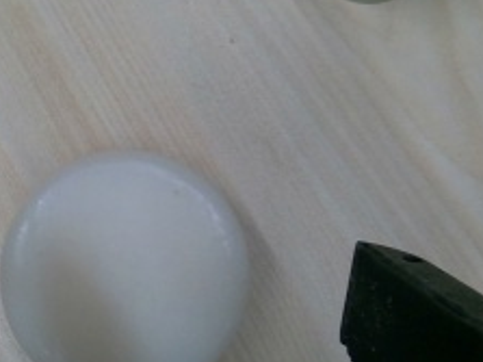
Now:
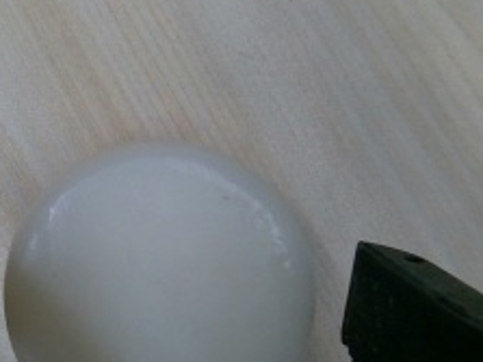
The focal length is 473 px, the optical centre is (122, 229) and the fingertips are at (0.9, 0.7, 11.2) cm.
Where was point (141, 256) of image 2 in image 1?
[111, 239]
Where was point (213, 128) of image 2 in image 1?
[171, 145]
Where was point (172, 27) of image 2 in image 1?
[137, 63]
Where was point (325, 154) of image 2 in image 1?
[264, 165]
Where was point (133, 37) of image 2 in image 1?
[106, 71]
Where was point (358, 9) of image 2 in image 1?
[286, 50]
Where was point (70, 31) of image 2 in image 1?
[54, 66]
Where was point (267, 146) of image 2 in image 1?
[216, 159]
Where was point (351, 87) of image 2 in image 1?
[284, 112]
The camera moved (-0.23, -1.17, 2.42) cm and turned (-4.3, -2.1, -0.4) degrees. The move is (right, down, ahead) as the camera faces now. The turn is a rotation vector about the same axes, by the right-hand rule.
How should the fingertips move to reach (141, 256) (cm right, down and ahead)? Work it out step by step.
Same point in image 1: (111, 239)
Lens distortion: small
Without the rotation = (111, 239) rotated by (4.3, 2.1, 0.4) degrees = (128, 203)
Parallax in y = 203 - 256 = -53 px
Pixels from centre = 203 - 229 = -26 px
Depth = (focal length * move down - pixels from centre * move ahead) / parallax = (473 * (-1.17) - (-26) * 2.42) / (-53) = (-553.41 - (-62.92)) / (-53) = -490.49 / (-53) = 9.3 cm
Right of the camera = (x - centre x) * depth / focal length = (141 - 122) * 9.3 / 473 = 0.4 cm
Down from the camera = (y - centre y) * depth / focal length = (256 - 229) * 9.3 / 473 = 0.5 cm
Offset = (right, down, depth) - fingertips = (0.4, 0.5, 9.3) - (0.9, 0.7, 11.2) = (-0.5, -0.2, -1.9) cm
Between the fingers? yes
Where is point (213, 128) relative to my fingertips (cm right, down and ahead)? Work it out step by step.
Same point in image 1: (171, 145)
Lens distortion: small
Without the rotation = (171, 145) rotated by (4.3, 2.1, 0.4) degrees = (190, 108)
Parallax in x = 190 - 213 = -23 px
Pixels from centre = 190 - 122 = 68 px
Depth = (focal length * move right - pixels from centre * move ahead) / parallax = (473 * (-0.23) - 68 * 2.42) / (-23) = (-108.79 - 164.56) / (-23) = -273.35 / (-23) = 11.9 cm
Right of the camera = (x - centre x) * depth / focal length = (213 - 122) * 11.9 / 473 = 2.3 cm
Down from the camera = (y - centre y) * depth / focal length = (128 - 229) * 11.9 / 473 = -2.5 cm
Offset = (right, down, depth) - fingertips = (2.3, -2.5, 11.9) - (0.9, 0.7, 11.2) = (1.4, -3.2, 0.7) cm
Between the fingers? no
